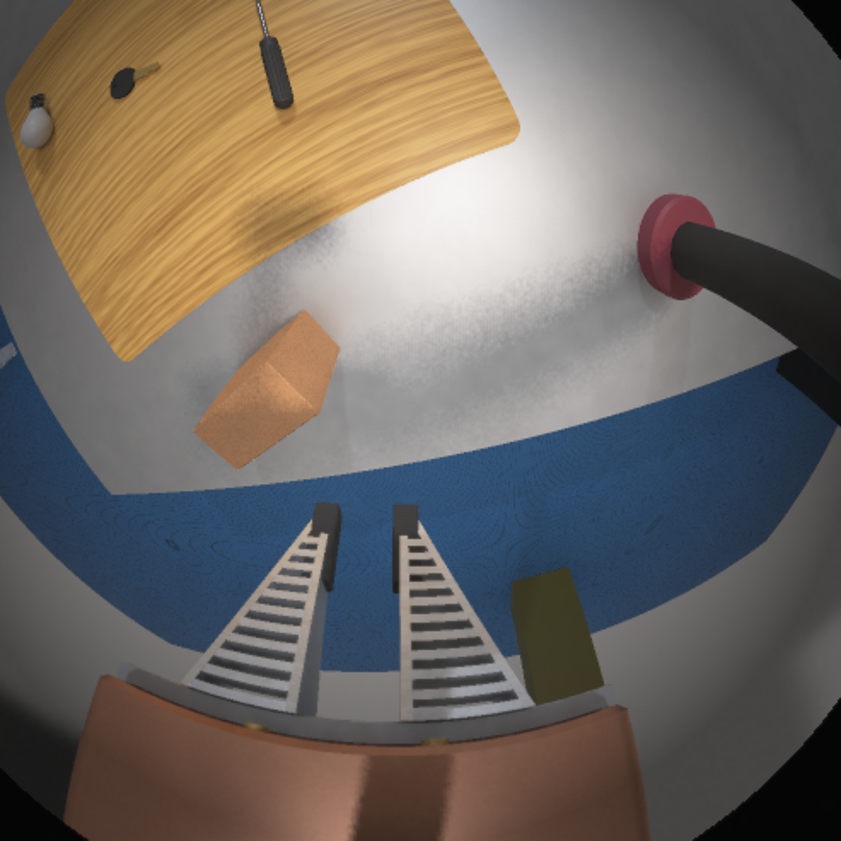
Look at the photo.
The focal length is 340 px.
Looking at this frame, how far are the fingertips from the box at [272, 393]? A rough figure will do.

Estimated at 10 cm.

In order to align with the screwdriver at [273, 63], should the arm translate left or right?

Left, no doubt.

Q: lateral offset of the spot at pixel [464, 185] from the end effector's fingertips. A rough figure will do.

That's 6 cm right.

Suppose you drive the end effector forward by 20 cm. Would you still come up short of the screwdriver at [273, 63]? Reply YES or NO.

NO

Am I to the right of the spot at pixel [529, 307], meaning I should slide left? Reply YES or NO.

NO

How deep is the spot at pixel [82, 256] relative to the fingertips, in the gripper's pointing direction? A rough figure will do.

It's 16 cm.

